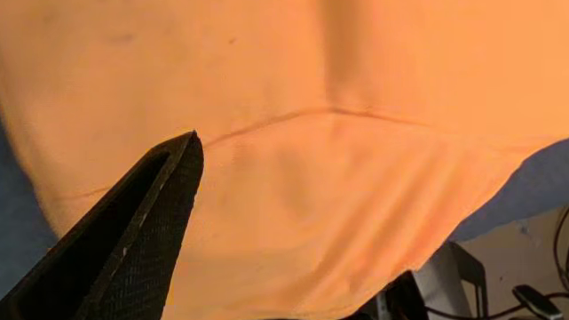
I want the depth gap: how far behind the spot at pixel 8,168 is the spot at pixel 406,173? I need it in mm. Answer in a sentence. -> Seen from the camera, the spot at pixel 406,173 lies further off than the spot at pixel 8,168 by about 63 millimeters.
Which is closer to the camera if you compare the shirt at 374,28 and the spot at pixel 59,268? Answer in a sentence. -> Between the spot at pixel 59,268 and the shirt at 374,28, the nearer to the camera turns out to be the spot at pixel 59,268.
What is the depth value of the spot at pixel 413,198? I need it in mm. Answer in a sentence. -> By my estimate, the spot at pixel 413,198 is 230 millimeters from the camera.
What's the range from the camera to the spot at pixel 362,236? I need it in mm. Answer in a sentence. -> The z-distance from the camera to the spot at pixel 362,236 is 230 millimeters.
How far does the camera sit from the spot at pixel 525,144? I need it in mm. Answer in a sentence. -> Along the camera's viewing axis, the spot at pixel 525,144 is 248 millimeters out.
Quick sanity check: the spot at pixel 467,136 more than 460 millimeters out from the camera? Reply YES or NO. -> NO
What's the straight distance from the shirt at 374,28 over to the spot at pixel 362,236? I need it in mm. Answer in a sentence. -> The shirt at 374,28 and the spot at pixel 362,236 sit about 82 millimeters from each other.
